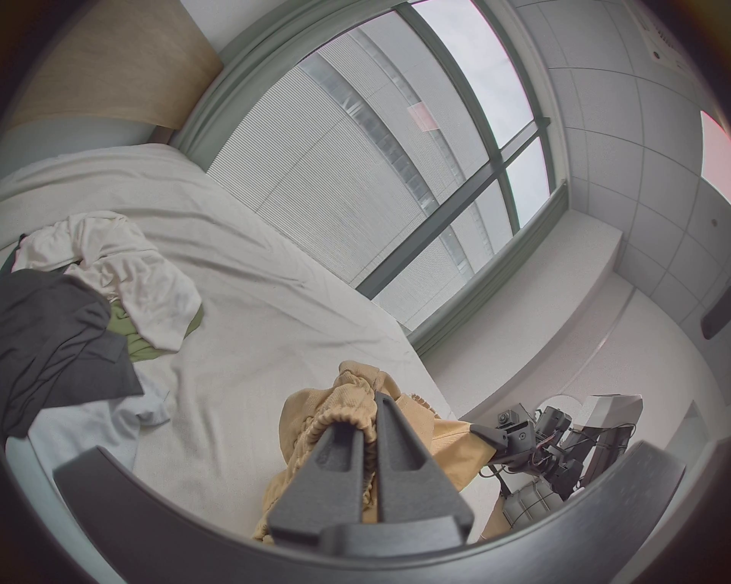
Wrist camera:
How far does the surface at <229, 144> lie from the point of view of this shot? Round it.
75 cm
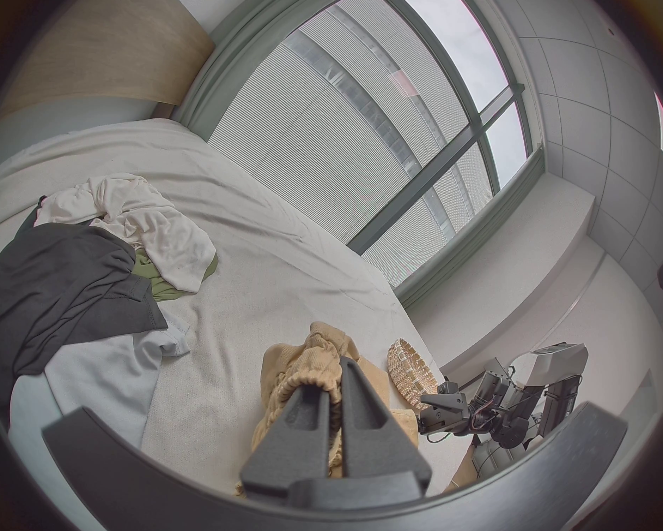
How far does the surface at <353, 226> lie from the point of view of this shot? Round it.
147 cm
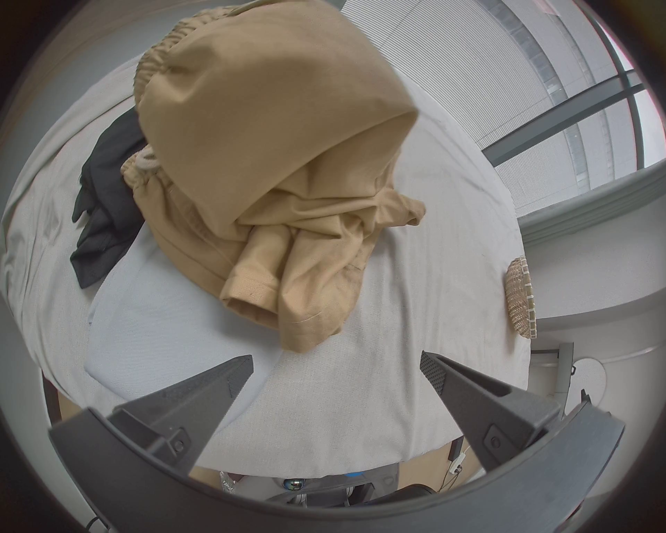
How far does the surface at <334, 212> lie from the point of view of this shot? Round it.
12 cm
